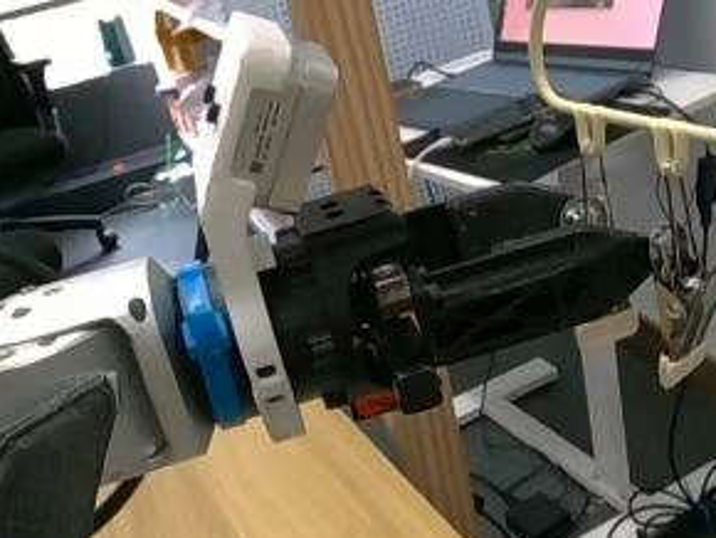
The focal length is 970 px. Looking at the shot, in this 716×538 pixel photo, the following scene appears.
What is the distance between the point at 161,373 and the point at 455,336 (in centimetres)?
8.3

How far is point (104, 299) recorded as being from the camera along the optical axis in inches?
10.42

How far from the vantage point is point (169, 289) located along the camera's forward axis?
280 millimetres

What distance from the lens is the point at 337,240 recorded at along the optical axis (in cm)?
27.4

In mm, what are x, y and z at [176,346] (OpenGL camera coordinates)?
(-50, -22, -267)

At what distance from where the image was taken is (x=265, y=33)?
0.244 metres

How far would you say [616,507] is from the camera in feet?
4.867

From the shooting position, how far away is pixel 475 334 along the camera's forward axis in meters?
0.280

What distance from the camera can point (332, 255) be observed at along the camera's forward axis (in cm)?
27.2

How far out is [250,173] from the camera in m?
0.256

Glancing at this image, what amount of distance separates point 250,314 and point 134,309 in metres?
0.031

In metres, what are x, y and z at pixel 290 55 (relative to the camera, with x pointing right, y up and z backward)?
(-0.017, 0.053, -0.242)

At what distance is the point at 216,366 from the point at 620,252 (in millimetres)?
118

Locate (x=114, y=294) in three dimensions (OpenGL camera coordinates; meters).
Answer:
(-0.066, -0.007, -0.265)

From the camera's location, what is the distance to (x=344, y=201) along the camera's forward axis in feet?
0.947
